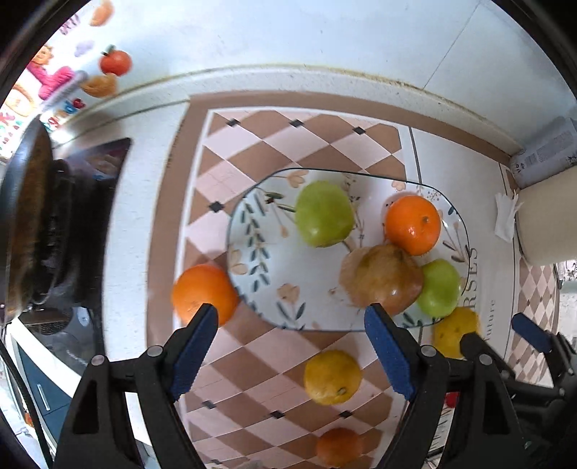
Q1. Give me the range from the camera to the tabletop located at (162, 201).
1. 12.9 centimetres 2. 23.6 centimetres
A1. 2. 23.6 centimetres

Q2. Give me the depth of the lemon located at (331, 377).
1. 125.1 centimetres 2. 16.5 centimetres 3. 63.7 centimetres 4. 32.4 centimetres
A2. 2. 16.5 centimetres

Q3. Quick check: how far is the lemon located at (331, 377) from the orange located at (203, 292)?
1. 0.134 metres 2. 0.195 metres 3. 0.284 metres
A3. 1. 0.134 metres

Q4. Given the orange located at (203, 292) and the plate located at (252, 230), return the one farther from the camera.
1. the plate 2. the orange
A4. 1. the plate

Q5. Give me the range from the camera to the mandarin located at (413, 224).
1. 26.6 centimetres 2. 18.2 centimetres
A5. 2. 18.2 centimetres

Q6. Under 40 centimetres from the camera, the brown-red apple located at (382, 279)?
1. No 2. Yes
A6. 2. Yes

